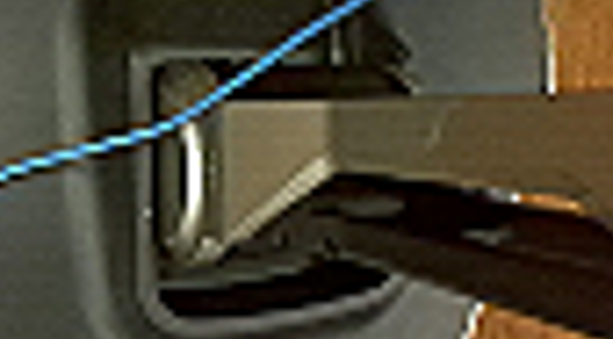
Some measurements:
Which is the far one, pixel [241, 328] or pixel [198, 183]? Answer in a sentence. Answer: Pixel [241, 328] is deeper.
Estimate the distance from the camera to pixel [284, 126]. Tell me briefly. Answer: About 293 mm from the camera.
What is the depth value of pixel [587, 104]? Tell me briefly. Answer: 176 mm.
